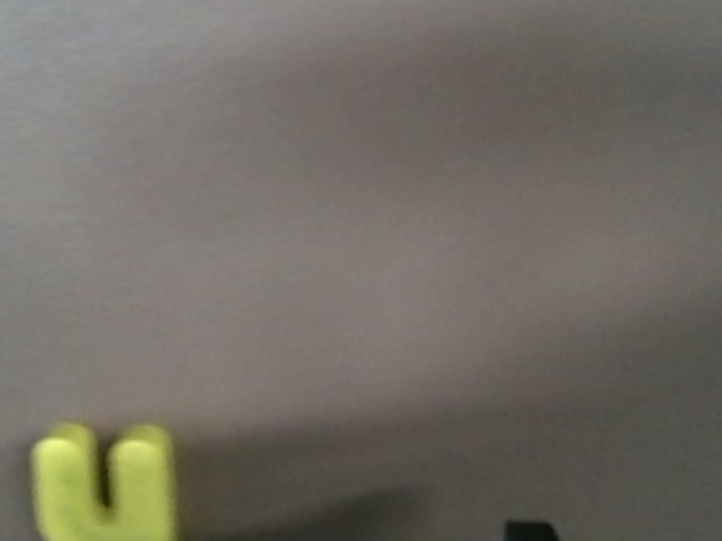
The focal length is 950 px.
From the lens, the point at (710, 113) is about 16.0 cm away.
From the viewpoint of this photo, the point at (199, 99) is 16.0 cm away.
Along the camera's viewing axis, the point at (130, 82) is 16.0 cm out.
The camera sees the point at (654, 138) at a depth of 16.1 cm.
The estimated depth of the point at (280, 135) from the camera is 16.2 cm.
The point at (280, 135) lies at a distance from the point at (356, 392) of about 4.8 cm.
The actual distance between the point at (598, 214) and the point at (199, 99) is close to 7.1 cm.
